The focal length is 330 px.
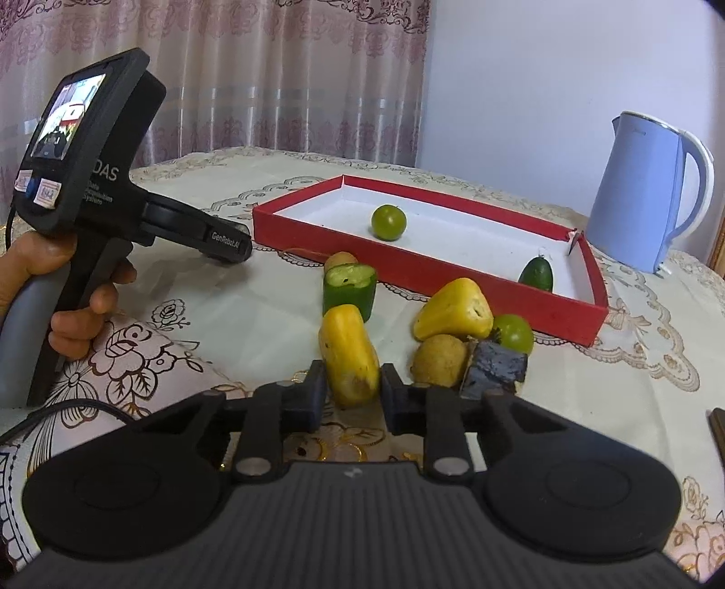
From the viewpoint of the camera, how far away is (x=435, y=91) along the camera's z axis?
1.23 metres

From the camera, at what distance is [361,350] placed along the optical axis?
0.13 m

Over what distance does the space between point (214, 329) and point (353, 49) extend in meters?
1.23

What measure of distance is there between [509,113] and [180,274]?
1239mm

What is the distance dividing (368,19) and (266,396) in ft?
4.74

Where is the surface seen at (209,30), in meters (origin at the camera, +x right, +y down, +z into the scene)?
(-0.447, -0.803, 0.760)

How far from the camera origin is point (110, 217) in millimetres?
126

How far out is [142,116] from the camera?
0.12 meters

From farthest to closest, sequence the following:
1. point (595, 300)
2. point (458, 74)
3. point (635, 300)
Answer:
point (458, 74), point (635, 300), point (595, 300)

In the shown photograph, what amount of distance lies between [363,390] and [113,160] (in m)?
0.15

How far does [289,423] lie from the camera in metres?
0.09

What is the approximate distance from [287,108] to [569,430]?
1.21m

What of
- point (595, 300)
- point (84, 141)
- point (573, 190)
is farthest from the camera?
point (573, 190)

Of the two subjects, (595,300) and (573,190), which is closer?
(595,300)

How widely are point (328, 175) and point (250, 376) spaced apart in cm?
48.4

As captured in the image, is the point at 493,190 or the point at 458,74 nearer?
the point at 493,190

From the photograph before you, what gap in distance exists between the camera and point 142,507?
0.04 m

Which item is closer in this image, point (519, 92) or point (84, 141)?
point (84, 141)

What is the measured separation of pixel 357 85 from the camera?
1.14 m

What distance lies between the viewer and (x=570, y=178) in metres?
0.96

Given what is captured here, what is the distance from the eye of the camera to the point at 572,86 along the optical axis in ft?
2.67

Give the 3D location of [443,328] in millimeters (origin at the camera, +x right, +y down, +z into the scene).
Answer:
(51, 23, 183)

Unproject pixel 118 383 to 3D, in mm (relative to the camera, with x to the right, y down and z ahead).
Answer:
(-117, 49, 134)
